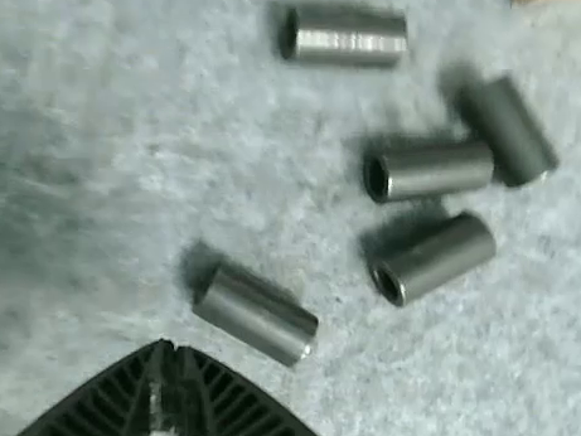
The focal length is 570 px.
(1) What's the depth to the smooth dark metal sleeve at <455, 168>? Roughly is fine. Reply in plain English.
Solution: The range from the camera to the smooth dark metal sleeve at <455, 168> is 0.17 meters.
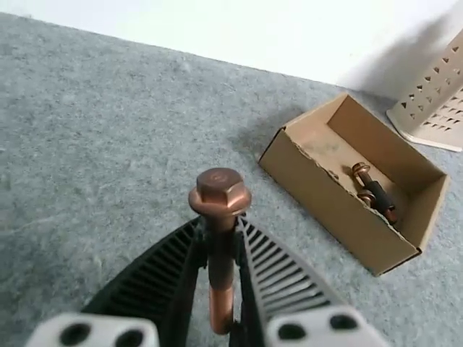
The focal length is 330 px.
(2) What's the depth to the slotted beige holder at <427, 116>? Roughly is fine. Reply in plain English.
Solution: The range from the camera to the slotted beige holder at <427, 116> is 0.48 meters.
